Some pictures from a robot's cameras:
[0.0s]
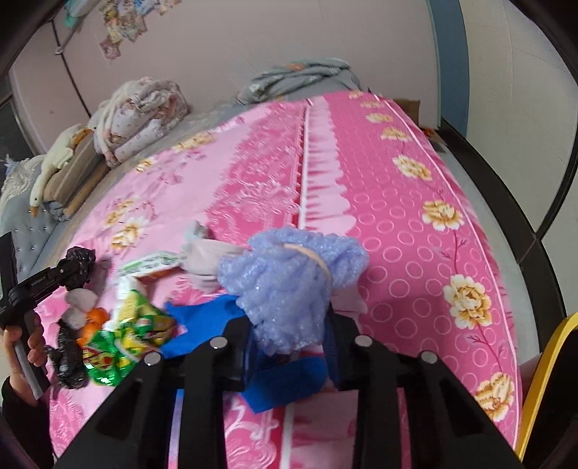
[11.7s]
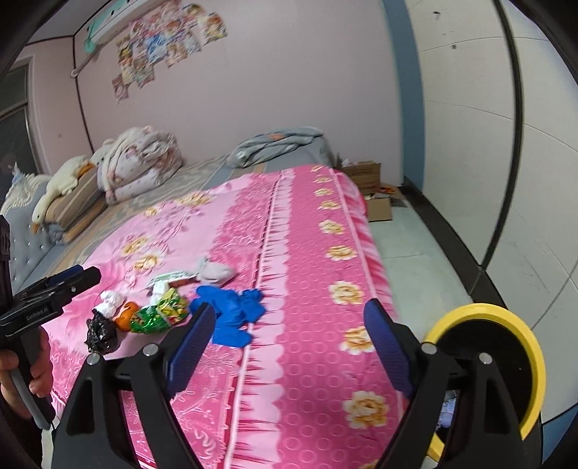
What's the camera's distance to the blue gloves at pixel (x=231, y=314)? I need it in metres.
0.285m
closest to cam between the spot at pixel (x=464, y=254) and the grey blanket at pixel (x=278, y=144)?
the spot at pixel (x=464, y=254)
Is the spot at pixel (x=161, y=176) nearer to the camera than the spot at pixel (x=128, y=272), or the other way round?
the spot at pixel (x=128, y=272)
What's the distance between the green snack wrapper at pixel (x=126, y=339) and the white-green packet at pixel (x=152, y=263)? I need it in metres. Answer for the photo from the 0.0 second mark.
0.090m
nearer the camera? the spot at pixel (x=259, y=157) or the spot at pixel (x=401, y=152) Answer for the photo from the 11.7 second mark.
the spot at pixel (x=259, y=157)
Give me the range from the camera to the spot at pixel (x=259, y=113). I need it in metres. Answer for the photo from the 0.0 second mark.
0.545m
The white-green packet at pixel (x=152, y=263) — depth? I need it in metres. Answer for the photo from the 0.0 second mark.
0.202m
